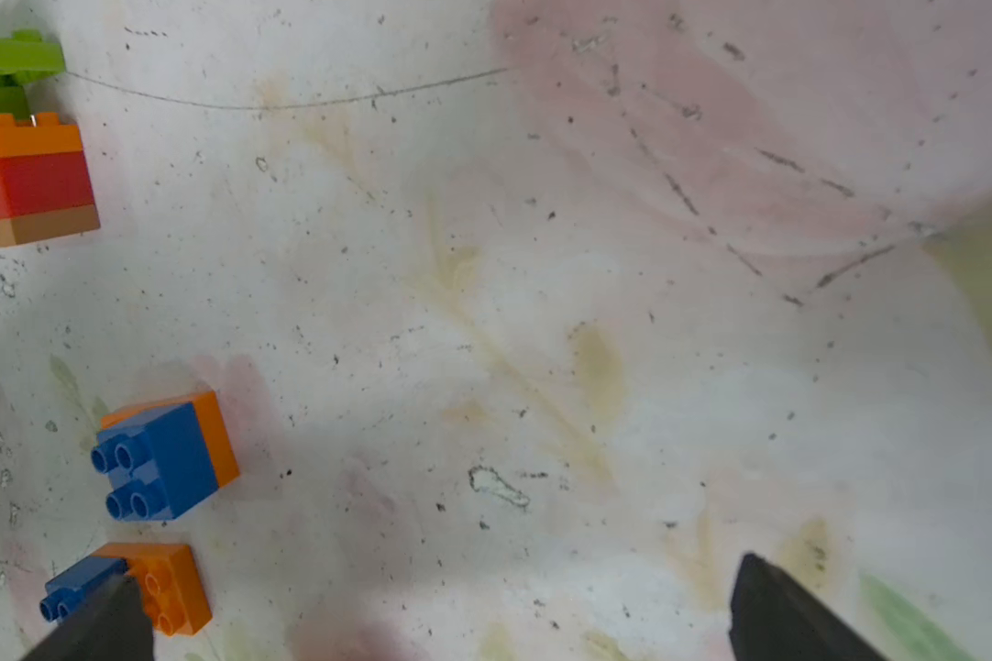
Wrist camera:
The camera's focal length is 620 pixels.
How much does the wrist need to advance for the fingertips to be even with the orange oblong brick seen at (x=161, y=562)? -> 0.109 metres.
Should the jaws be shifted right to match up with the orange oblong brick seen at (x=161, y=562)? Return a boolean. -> False
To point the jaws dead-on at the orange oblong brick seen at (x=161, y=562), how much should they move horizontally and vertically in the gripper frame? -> Left 0.114 metres / down 0.129 metres.
